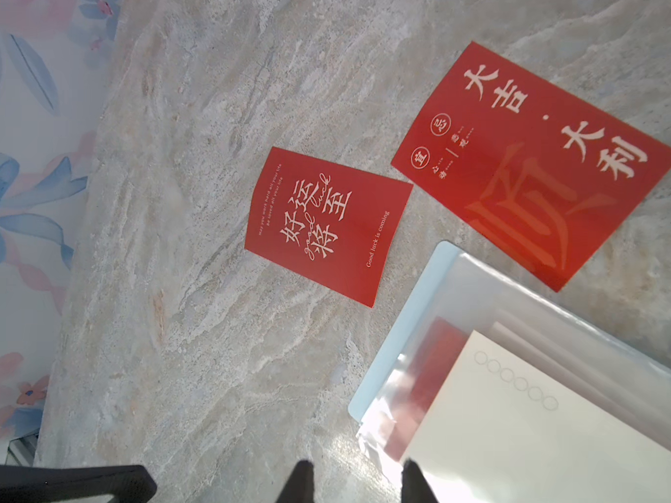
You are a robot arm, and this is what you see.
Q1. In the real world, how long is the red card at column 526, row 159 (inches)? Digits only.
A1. 5.8

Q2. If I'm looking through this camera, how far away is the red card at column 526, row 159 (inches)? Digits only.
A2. 8.4

